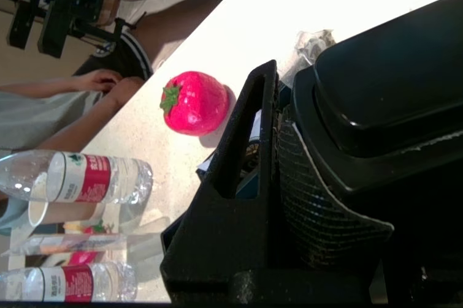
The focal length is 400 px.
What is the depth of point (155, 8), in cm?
139.1
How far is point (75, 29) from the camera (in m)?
1.073
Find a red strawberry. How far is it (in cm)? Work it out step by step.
Position in the image: (194, 103)
Edge pixels: (187, 135), (203, 72)
Size in pixels = √((203 - 187)² + (135 - 72)²) = 65 px
True size ≈ 7.5 cm
Depth = focal length × true size / size in pixels = 400 × 7.5 / 65 = 46.2 cm
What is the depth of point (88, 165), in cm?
51.4
